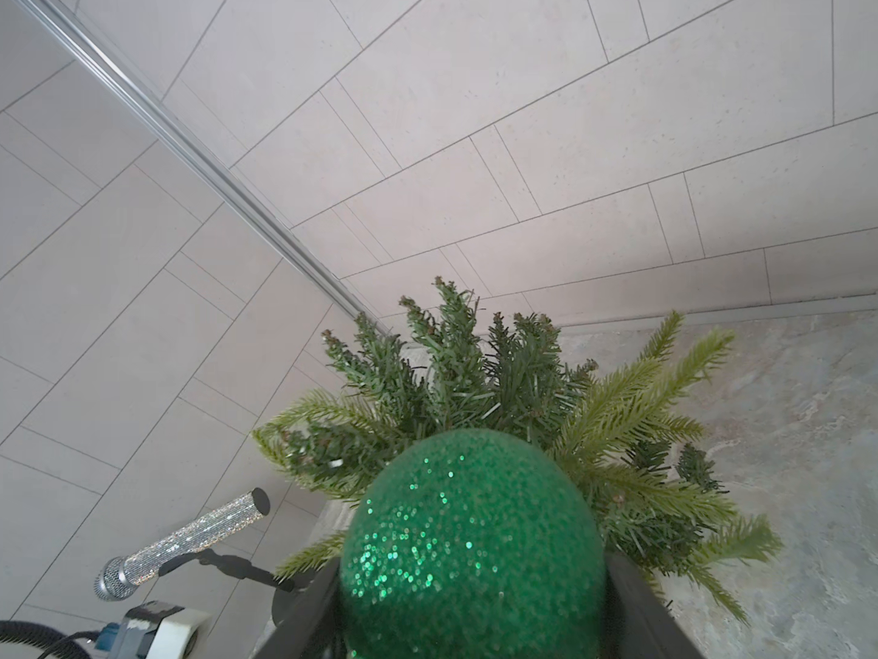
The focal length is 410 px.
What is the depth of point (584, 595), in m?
0.074
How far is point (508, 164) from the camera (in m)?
0.505
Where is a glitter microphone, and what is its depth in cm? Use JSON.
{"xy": [126, 572], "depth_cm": 53.6}
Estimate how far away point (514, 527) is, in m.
0.073
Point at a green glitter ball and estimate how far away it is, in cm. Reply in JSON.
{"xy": [471, 572], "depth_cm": 6.9}
